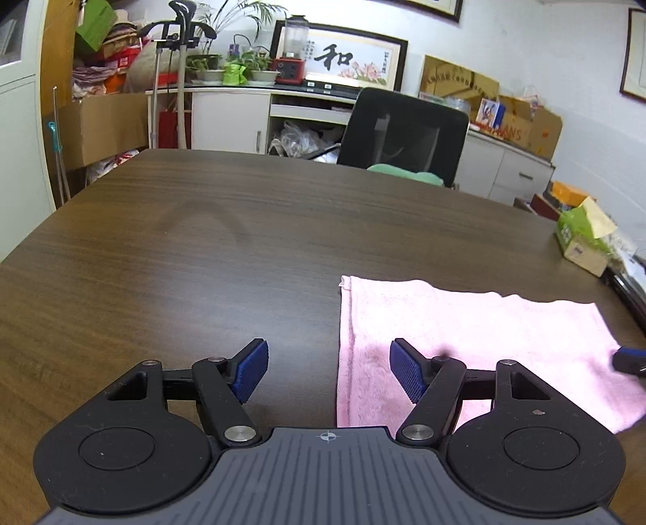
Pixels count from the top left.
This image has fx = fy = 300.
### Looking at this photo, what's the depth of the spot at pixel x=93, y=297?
It's about 19.2 centimeters away.

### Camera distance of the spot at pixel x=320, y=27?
I'd estimate 139.5 centimeters.

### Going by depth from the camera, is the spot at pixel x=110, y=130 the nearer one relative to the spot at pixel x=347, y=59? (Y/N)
Y

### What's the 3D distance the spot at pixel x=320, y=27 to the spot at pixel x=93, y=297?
About 195.6 centimeters, straight-line.

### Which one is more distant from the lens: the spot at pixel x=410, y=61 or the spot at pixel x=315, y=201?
The spot at pixel x=410, y=61.

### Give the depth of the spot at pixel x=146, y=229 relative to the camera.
The camera is 27.5 centimeters from the spot at pixel x=146, y=229.

